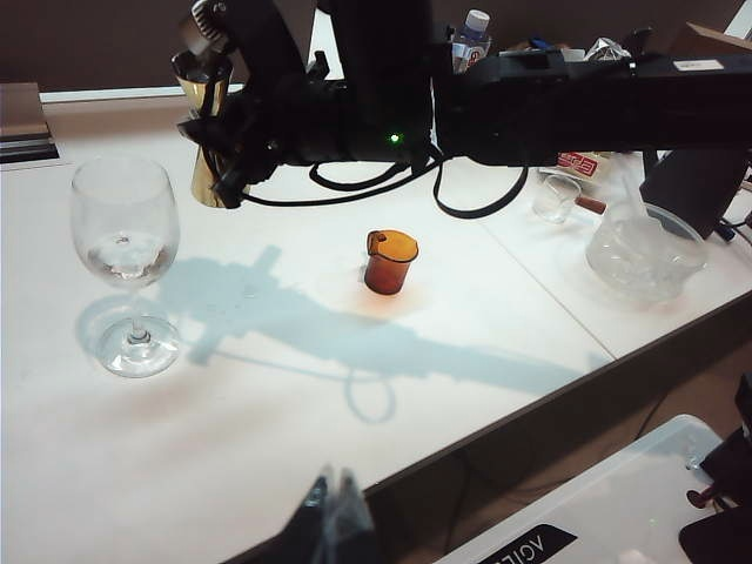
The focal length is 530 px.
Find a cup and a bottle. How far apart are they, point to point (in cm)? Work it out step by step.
Cup: at (393, 249), depth ~ 65.5 cm
Bottle: at (471, 44), depth ~ 80.4 cm
Gap across the image ~ 34.0 cm
Depth gap = 80.4 - 65.5 = 14.9 cm
Distance = sqrt(gap across the image**2 + depth gap**2) = sqrt(34.0**2 + 14.9**2) = 37.1 cm
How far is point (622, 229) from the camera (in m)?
0.79
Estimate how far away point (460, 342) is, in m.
0.64
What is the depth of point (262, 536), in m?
0.44
